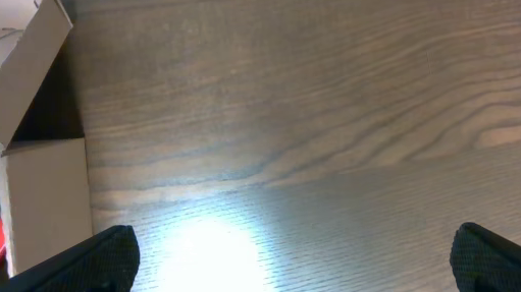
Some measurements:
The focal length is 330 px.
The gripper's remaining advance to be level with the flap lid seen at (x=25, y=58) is 17.1 centimeters.
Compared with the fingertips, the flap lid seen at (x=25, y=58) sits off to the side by 20.0 centimeters left.
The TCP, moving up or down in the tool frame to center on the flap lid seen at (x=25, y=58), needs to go 1.7 centimeters up.
